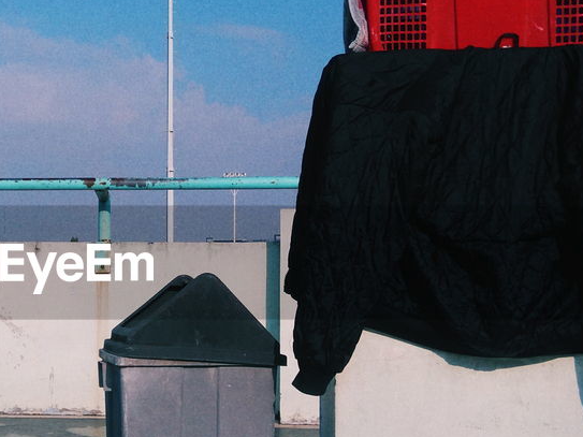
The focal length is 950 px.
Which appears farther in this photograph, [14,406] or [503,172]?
[14,406]

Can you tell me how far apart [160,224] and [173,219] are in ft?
0.53

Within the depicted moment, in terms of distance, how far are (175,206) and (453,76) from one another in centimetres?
542

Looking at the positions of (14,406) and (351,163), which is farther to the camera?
(14,406)

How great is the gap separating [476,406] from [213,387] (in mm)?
869

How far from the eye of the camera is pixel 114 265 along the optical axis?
303 inches

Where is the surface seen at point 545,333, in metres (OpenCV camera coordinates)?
(0.80, 0.37, 3.14)

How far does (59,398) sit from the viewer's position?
25.0ft

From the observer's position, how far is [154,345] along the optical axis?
10.2 ft

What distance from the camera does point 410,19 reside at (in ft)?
11.0

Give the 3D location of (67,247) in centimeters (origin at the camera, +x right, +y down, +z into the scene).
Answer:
(-186, 24, 768)

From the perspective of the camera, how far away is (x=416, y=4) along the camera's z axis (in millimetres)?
3345

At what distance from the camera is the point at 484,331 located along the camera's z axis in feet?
10.4

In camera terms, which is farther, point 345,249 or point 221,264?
point 221,264

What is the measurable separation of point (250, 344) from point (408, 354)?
1.72 ft

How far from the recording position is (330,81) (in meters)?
3.20

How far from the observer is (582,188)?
10.2ft

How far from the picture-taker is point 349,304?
3105 millimetres

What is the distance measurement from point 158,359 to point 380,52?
126 cm

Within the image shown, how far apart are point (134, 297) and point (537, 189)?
197 inches

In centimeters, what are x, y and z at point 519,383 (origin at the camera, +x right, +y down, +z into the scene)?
(74, 55, 321)
